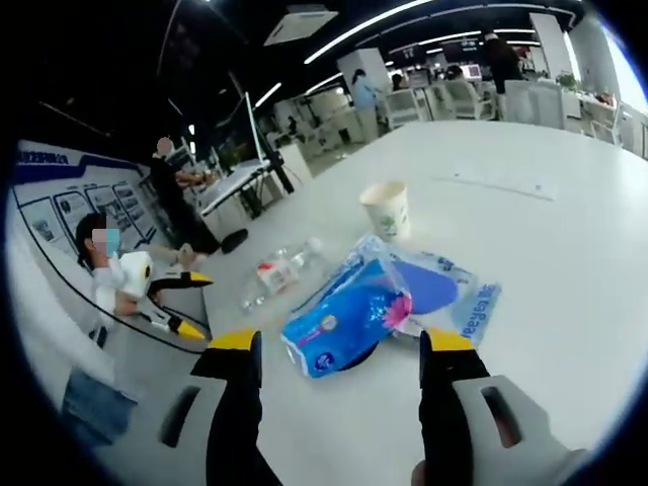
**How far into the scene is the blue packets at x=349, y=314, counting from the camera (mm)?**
I'd say 218mm.

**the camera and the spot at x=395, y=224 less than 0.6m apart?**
yes

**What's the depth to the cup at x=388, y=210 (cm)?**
That's 30.6cm.

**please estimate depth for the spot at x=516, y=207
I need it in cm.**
The camera is 27.6cm from the spot at x=516, y=207.

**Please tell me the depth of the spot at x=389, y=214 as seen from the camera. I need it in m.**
The camera is 0.310m from the spot at x=389, y=214.

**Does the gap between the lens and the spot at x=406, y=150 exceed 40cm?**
yes

